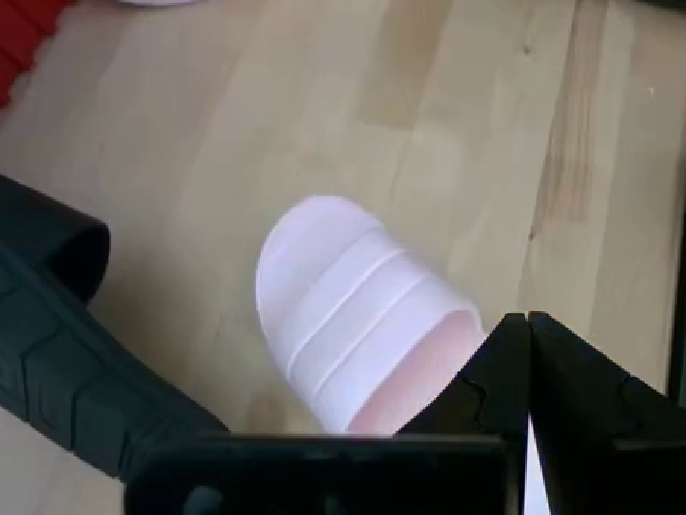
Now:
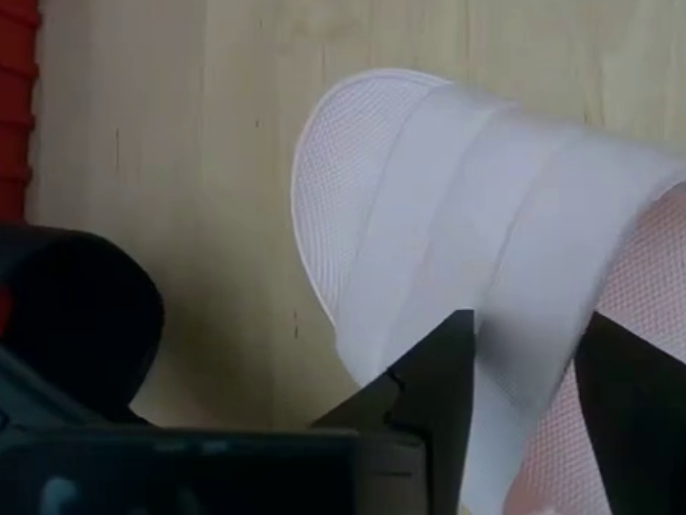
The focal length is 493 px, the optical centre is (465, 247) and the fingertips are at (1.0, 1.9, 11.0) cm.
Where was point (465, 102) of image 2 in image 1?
[388, 240]
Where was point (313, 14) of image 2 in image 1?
[302, 144]
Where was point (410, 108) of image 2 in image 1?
[358, 232]
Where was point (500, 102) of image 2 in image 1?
[404, 247]
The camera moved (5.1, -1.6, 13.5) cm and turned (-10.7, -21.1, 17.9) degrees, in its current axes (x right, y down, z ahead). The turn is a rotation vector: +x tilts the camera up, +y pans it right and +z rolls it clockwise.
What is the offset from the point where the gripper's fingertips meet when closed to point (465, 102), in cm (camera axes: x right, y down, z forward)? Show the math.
Same point in image 1: (388, 240)
Lens distortion: small
Without the rotation = (388, 240) rotated by (10.7, 21.1, -17.9) degrees = (556, 142)
Parallax in x = 556 − 465 = 91 px
Pixels from centre = 556 − 465 = 91 px
Depth = (focal length × move right − pixels from centre × move ahead) ÷ parallax = (493 × 5.1 − 91 × 13.5) ÷ 91 = (2514.3 − 1228.5) ÷ 91 = 1285.8 ÷ 91 = 14.1 cm
Right of the camera = (x − centre x) × depth ÷ focal length = (465 − 465) × 14.1 ÷ 493 = 0.0 cm
Down from the camera = (y − centre y) × depth ÷ focal length = (102 − 247) × 14.1 ÷ 493 = -4.1 cm
Offset = (right, down, depth) − fingertips = (0.0, -4.1, 14.1) − (1.0, 1.9, 11.0) = (-1.0, -6.0, 3.1) cm
Between the fingers? no
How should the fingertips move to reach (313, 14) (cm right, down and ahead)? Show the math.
Same point in image 1: (302, 144)
Lens distortion: small
Without the rotation = (302, 144) rotated by (10.7, 21.1, -17.9) degrees = (446, 81)
Parallax in x = 446 − 313 = 133 px
Pixels from centre = 446 − 465 = -19 px
Depth = (focal length × move right − pixels from centre × move ahead) ÷ parallax = (493 × 5.1 − (-19) × 13.5) ÷ 133 = (2514.3 − (-256.5)) ÷ 133 = 2770.8 ÷ 133 = 20.8 cm
Right of the camera = (x − centre x) × depth ÷ focal length = (313 − 465) × 20.8 ÷ 493 = -6.4 cm
Down from the camera = (y − centre y) × depth ÷ focal length = (14 − 247) × 20.8 ÷ 493 = -9.8 cm
Offset = (right, down, depth) − fingertips = (-6.4, -9.8, 20.8) − (1.0, 1.9, 11.0) = (-7.4, -11.7, 9.8) cm
Between the fingers? no
